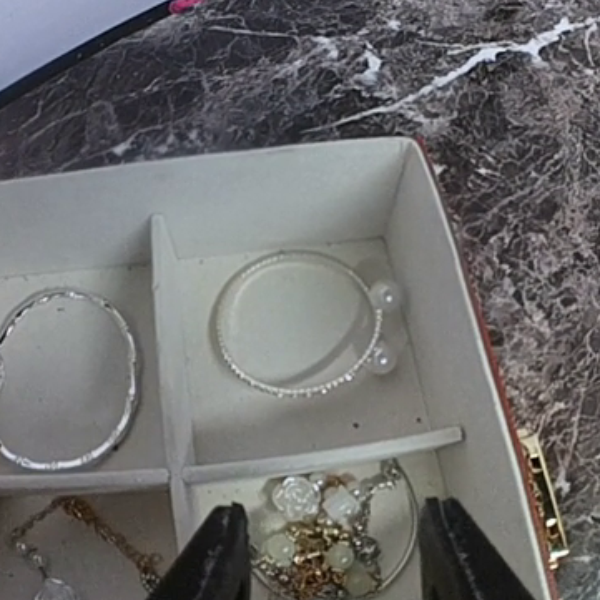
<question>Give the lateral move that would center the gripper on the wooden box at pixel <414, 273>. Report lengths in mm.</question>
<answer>right: 27 mm</answer>
